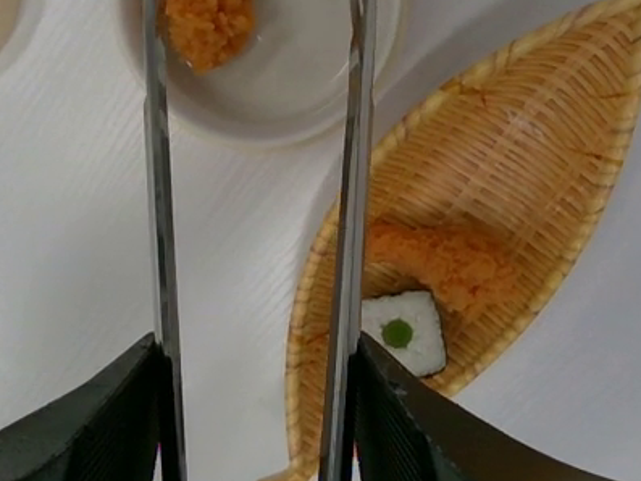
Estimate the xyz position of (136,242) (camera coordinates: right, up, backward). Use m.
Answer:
(-0.096, -0.001, -0.322)

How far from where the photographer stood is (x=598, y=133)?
0.272 m

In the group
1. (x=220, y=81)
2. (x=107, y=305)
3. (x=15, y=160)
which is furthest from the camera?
(x=107, y=305)

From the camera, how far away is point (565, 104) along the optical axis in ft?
0.911

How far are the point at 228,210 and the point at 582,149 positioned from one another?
163 mm

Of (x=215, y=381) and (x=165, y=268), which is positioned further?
(x=215, y=381)

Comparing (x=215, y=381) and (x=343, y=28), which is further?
(x=215, y=381)

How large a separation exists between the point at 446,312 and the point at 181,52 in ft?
0.572

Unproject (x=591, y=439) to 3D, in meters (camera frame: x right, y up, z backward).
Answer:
(0.147, -0.109, -0.352)

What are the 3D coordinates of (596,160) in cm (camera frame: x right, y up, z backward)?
(11.5, 3.3, -27.5)

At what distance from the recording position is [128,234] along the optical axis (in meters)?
0.321

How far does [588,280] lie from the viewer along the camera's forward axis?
1.062ft

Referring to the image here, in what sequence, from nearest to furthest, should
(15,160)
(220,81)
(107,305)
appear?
1. (220,81)
2. (15,160)
3. (107,305)

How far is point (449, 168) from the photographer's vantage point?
0.301 meters

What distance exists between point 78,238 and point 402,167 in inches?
6.66

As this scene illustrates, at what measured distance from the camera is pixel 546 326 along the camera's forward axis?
0.332m

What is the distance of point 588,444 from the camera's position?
1.160 feet

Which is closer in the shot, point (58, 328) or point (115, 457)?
point (115, 457)

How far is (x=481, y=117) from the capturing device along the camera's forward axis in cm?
28.8

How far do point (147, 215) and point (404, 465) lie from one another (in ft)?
0.830

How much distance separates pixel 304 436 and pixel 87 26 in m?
0.221

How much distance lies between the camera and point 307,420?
309 mm

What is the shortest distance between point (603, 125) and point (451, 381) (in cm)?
13.3
